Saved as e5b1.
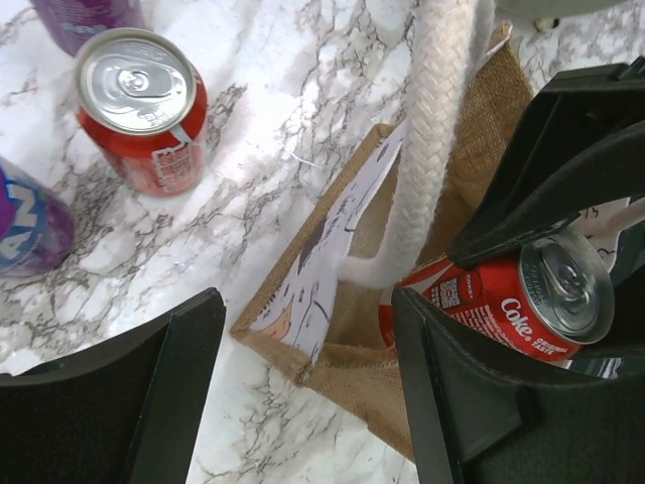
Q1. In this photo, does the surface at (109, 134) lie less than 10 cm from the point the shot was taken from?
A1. No

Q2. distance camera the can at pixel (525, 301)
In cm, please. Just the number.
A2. 15.5

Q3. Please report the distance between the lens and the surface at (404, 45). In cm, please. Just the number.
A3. 37.2

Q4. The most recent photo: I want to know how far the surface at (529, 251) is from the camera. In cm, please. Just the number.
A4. 16.2

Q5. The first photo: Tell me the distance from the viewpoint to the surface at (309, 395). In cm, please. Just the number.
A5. 31.1

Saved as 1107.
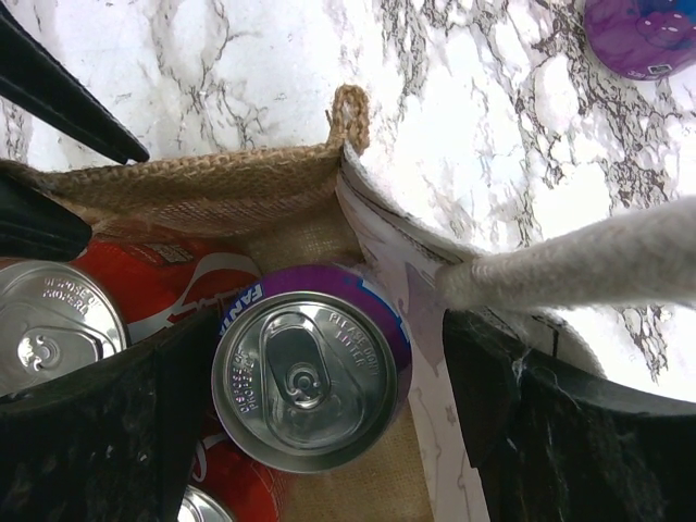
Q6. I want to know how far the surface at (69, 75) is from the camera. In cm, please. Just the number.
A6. 6.5

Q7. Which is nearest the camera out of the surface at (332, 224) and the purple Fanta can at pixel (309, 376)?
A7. purple Fanta can at pixel (309, 376)

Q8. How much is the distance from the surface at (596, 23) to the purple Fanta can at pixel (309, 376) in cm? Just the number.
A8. 21.4

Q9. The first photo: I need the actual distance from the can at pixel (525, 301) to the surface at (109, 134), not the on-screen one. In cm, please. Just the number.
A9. 20.0

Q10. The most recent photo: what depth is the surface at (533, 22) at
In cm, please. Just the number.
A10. 22.3

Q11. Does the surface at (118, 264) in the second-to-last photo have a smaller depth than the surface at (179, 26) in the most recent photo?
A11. No

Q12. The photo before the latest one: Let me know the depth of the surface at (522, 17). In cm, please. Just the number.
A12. 42.0

